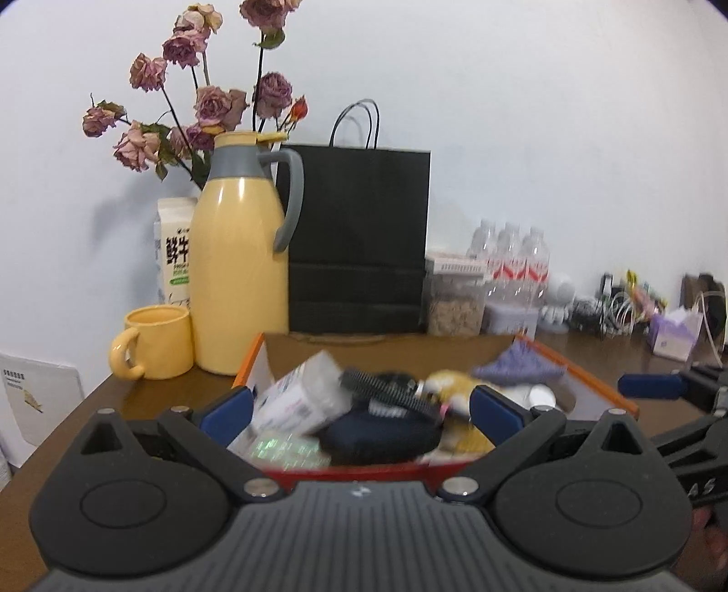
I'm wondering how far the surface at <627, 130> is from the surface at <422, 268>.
Around 80.0 centimeters.
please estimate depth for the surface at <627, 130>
It's about 65.5 centimeters away.
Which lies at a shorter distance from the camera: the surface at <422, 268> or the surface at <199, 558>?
The surface at <199, 558> is closest.
